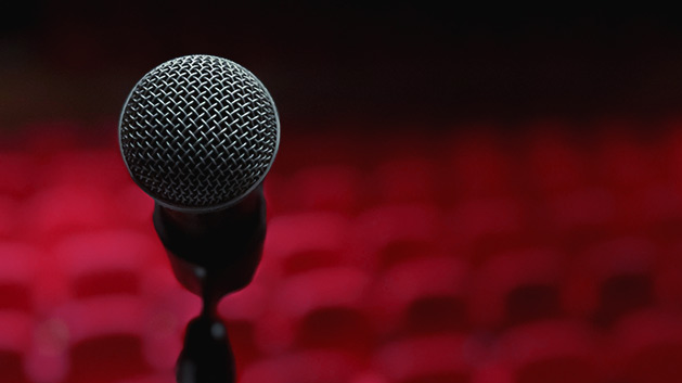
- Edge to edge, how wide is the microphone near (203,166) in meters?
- About 0.047 m.
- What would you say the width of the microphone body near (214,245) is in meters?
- About 0.034 m.
